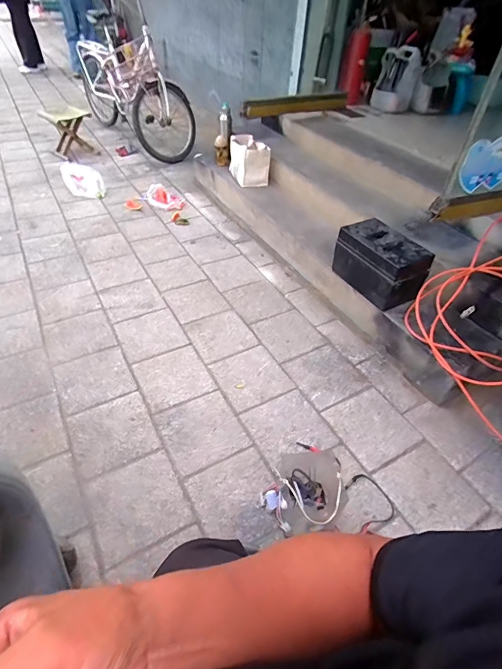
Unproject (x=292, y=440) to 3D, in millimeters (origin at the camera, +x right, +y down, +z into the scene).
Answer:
(130, 334, 1179)

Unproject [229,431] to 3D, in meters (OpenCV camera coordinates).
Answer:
(-0.069, 0.312, 1.198)

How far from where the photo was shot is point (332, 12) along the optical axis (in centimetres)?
209.4

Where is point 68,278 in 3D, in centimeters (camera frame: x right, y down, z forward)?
(-84.8, -26.1, 172.9)

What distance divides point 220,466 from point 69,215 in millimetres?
1760

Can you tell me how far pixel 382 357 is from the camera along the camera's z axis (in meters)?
1.43

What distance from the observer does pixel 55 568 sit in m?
0.55

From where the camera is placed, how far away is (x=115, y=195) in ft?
7.65

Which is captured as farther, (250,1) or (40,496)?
(250,1)

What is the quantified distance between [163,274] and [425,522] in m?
1.45

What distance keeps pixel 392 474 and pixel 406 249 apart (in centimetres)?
75.5

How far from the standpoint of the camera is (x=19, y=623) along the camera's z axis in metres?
0.23

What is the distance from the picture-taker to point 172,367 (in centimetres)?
137.8

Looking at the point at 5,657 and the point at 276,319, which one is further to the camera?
the point at 276,319

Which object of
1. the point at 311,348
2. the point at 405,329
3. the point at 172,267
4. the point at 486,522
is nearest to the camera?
the point at 486,522

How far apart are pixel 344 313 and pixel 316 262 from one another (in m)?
0.25

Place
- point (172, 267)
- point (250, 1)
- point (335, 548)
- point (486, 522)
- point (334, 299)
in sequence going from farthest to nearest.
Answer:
point (250, 1) > point (172, 267) > point (334, 299) > point (486, 522) > point (335, 548)

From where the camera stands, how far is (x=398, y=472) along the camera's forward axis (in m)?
1.10

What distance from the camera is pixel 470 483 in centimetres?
107.9

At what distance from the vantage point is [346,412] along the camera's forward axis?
4.121ft

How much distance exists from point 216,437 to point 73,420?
46.0 cm

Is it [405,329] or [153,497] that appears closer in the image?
[153,497]

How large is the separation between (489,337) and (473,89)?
5.394 ft
